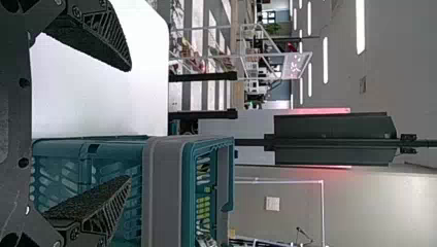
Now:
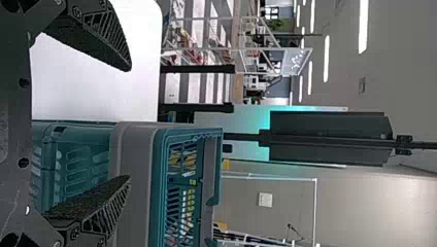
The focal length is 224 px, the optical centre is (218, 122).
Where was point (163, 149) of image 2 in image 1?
[191, 162]
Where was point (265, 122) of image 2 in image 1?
[269, 127]
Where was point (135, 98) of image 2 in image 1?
[147, 110]
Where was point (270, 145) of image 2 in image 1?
[275, 149]
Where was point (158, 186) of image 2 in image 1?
[188, 196]
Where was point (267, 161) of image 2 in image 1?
[273, 165]
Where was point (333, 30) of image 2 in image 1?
[331, 31]
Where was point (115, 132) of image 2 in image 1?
[147, 147]
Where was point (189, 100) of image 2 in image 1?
[191, 107]
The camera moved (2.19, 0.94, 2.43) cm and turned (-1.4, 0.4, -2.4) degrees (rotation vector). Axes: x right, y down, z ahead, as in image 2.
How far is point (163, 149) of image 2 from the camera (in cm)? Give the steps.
Same point in image 1: (191, 162)
Lens distortion: small
Without the rotation = (191, 162) rotated by (1.4, -0.4, 2.4) degrees = (188, 155)
Parallax in x = 188 - 163 = 25 px
Pixels from centre = 188 - 218 = -30 px
Depth = (focal length · move right - pixels from centre · move ahead) / parallax = (224 · 2.19 - (-30) · 2.43) / 25 = (490.56 - (-72.9)) / 25 = 563.46 / 25 = 22.5 cm
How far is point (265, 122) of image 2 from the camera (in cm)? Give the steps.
Same point in image 1: (269, 127)
Lens distortion: small
Without the rotation = (269, 127) rotated by (1.4, -0.4, 2.4) degrees = (267, 124)
Parallax in x = 267 - 265 = 2 px, too small to triangulate
Depth by eye ≈ 222.8 cm
